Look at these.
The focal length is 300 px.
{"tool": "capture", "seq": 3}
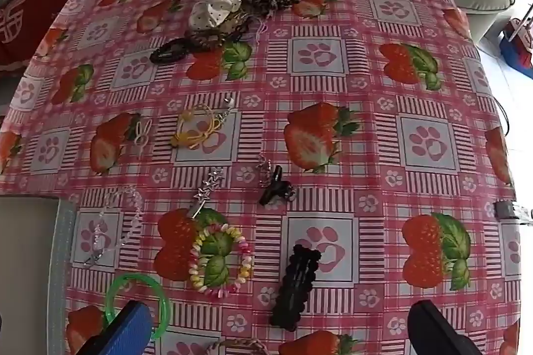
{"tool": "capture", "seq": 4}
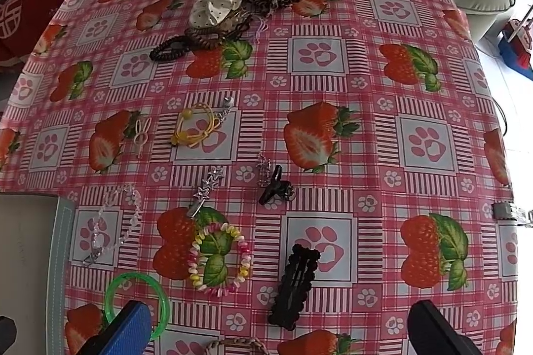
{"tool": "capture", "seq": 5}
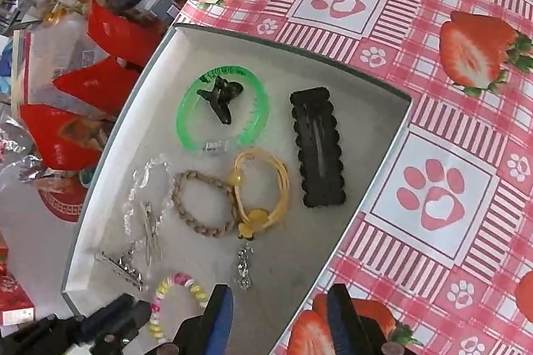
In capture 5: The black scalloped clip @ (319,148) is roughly 0.028 metres across.
